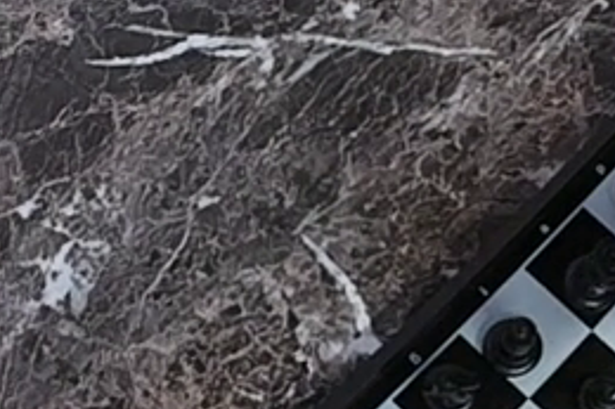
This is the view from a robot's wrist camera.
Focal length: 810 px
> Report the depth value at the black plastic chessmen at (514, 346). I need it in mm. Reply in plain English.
Measured from the camera, the black plastic chessmen at (514, 346) is 256 mm away.
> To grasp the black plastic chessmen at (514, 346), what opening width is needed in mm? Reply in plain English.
The breadth of the black plastic chessmen at (514, 346) is about 19 mm.
